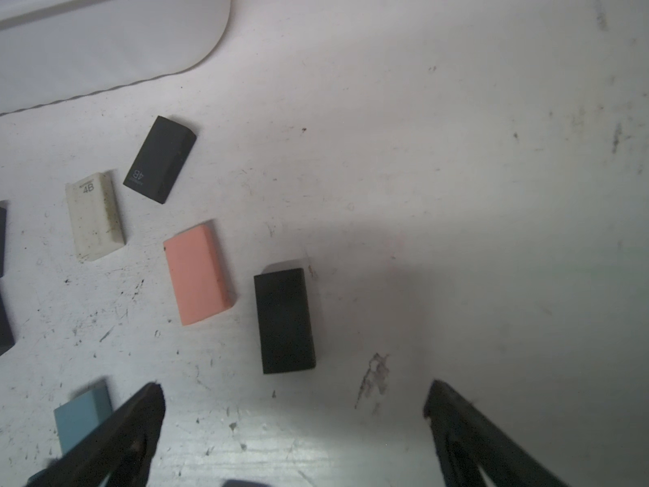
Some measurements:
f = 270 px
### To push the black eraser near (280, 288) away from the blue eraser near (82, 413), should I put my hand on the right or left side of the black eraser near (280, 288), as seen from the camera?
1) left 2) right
1

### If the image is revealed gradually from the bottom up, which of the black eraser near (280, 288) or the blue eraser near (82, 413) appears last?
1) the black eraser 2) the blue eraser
1

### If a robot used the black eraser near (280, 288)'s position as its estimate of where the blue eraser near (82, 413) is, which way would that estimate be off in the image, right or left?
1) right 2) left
1

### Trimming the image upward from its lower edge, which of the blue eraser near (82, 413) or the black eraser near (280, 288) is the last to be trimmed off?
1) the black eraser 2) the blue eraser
1

